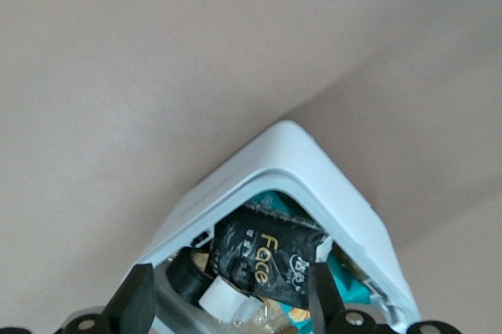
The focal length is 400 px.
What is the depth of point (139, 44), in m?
0.32
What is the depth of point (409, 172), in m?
0.33
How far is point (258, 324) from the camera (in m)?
0.30
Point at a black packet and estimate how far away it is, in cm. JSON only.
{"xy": [262, 251], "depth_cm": 23.1}
